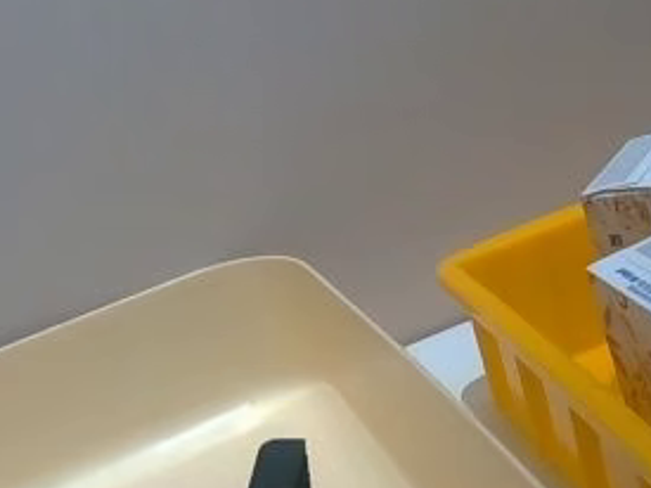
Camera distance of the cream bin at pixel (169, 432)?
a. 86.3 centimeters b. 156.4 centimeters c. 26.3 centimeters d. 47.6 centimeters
d. 47.6 centimeters
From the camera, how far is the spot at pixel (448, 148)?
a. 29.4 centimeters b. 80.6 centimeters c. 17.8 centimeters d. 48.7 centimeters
d. 48.7 centimeters
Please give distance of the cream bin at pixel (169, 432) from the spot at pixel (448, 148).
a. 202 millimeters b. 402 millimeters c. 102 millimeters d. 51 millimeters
a. 202 millimeters
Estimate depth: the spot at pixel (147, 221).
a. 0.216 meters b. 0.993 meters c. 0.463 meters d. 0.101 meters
c. 0.463 meters
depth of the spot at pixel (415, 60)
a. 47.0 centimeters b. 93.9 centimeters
a. 47.0 centimeters
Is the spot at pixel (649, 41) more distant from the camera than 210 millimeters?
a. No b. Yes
b. Yes
